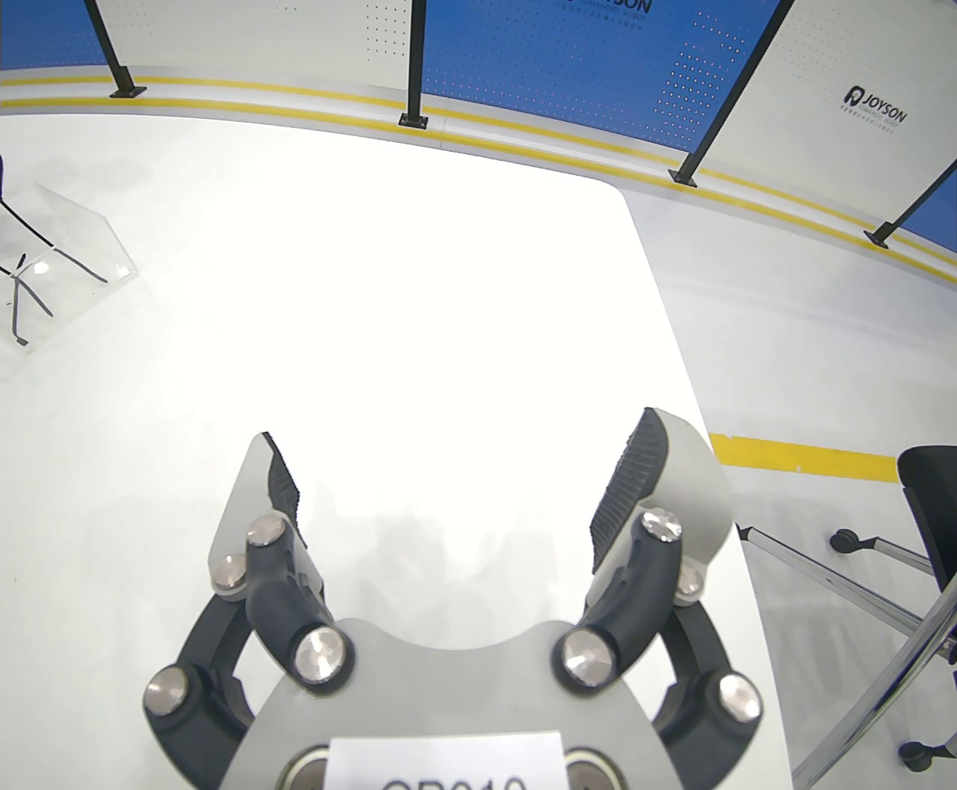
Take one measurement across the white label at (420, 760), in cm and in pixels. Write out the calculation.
Actual span ≈ 3.2 cm
Edge pixels: (328, 760), (564, 760)
Span in pixels = 564 − 328 = 236 px
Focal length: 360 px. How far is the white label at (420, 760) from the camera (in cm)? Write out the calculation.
Depth = focal length × actual span ÷ span in pixels = 360 × 3.2 ÷ 236 = 4.9 cm
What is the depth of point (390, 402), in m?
0.219
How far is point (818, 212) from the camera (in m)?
2.035
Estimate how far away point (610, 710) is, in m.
0.052
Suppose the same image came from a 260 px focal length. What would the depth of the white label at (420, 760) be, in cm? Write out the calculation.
Depth = focal length × actual span ÷ span in pixels = 260 × 3.2 ÷ 236 = 3.5 cm
